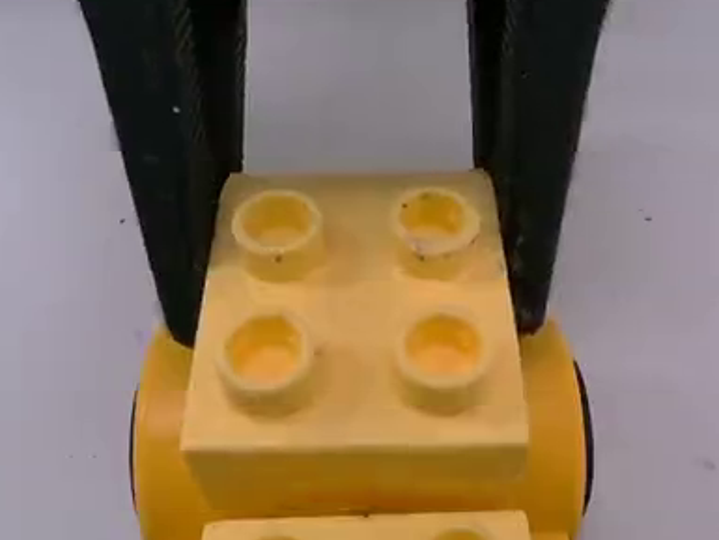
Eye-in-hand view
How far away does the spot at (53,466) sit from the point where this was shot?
approx. 4.6 inches
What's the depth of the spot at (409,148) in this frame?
approx. 7.0 inches
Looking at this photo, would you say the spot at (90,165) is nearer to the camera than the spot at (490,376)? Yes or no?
no
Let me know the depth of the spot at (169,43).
approx. 2.9 inches
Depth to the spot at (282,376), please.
approx. 2.6 inches
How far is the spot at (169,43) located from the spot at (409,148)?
approx. 4.2 inches
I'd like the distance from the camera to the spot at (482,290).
approx. 3.0 inches
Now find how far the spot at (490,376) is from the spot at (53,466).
approx. 3.3 inches
